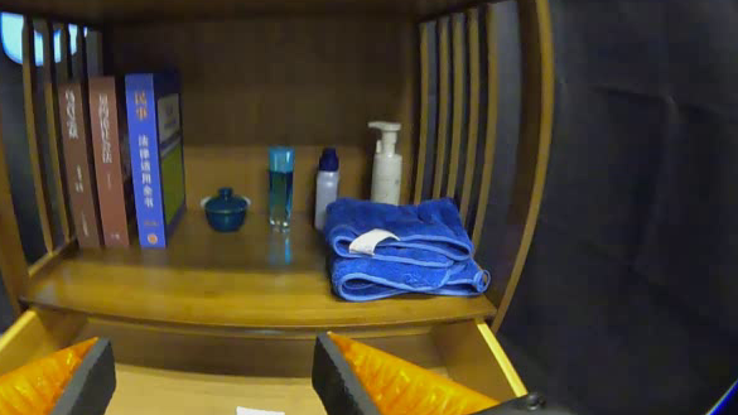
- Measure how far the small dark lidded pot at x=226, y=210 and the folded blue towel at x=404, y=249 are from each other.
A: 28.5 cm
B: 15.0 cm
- A
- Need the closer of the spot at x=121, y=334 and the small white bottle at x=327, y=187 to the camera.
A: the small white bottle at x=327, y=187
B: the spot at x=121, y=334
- B
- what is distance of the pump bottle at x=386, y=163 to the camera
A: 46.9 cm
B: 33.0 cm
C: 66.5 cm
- C
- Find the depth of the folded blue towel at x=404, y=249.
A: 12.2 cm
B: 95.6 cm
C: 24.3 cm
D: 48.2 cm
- D
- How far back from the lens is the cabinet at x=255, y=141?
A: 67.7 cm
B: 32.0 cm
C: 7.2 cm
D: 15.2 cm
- A
